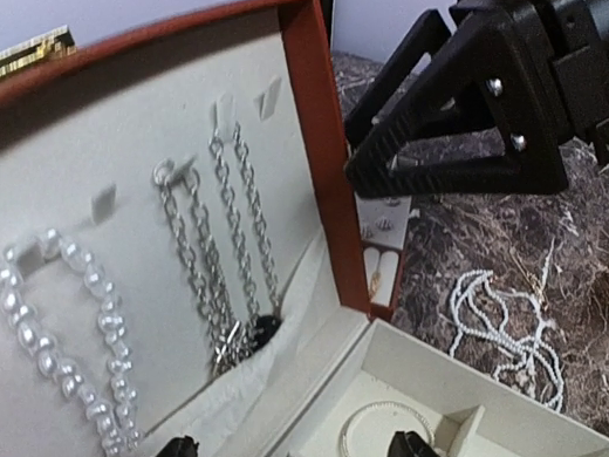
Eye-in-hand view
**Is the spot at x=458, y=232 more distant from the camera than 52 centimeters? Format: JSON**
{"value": false}

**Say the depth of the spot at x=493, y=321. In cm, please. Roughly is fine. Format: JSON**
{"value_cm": 29}

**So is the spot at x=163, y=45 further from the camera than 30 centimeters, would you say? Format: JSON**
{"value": false}

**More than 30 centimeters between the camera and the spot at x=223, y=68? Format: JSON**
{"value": false}

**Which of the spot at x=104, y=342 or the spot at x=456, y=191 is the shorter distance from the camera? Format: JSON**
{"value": "spot at x=104, y=342"}

